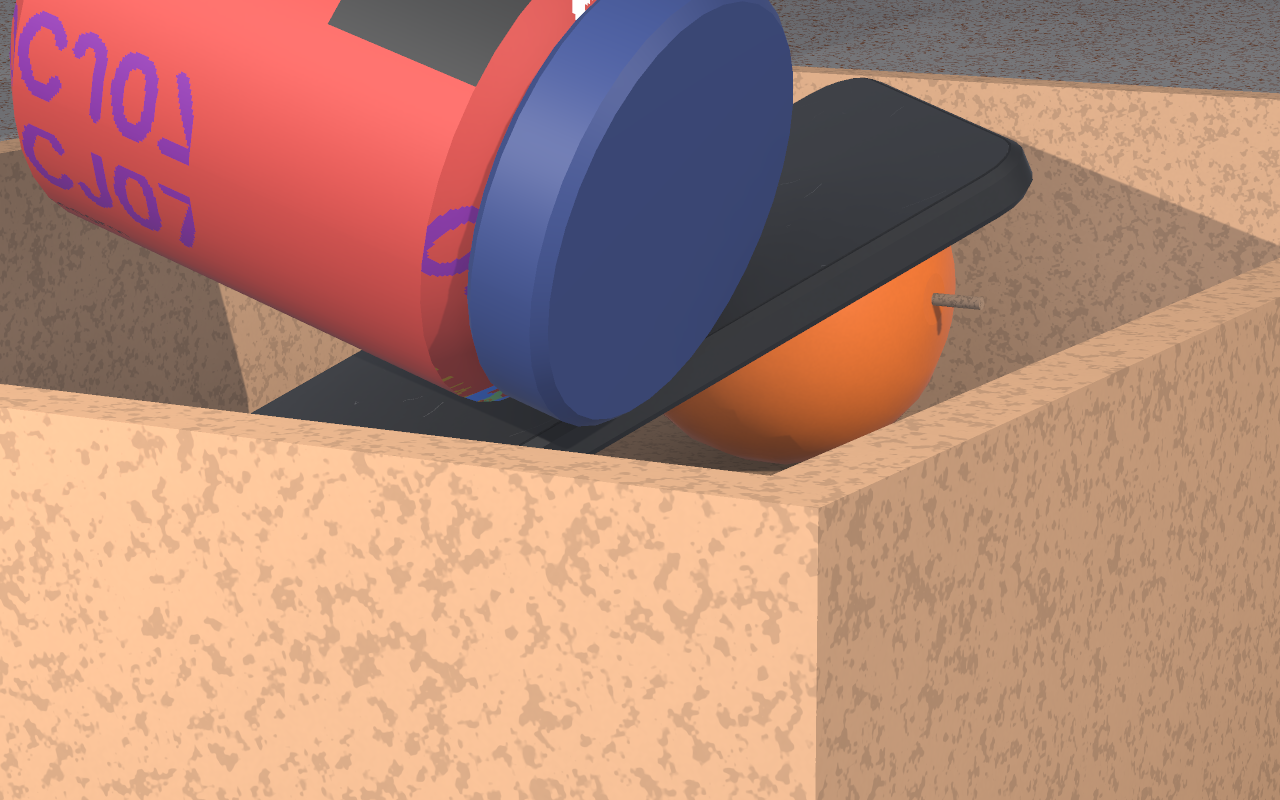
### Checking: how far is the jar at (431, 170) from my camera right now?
~20.3 in

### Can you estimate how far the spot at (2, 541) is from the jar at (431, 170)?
~5.3 in

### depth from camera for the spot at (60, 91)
~21.6 in

